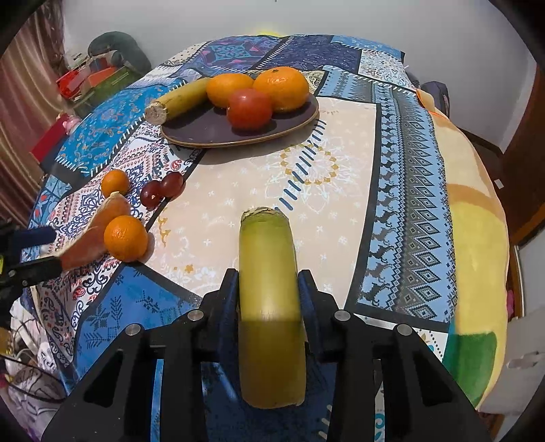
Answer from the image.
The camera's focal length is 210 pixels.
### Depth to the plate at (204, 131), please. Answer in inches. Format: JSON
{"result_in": 8.6}

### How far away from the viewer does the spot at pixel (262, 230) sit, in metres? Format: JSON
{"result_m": 0.120}

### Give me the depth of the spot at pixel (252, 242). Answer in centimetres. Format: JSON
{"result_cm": 11.7}

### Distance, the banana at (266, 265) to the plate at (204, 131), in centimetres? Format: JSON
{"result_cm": 18.5}

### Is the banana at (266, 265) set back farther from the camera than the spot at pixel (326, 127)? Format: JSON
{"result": false}

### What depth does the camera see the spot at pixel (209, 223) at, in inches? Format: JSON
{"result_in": 6.1}

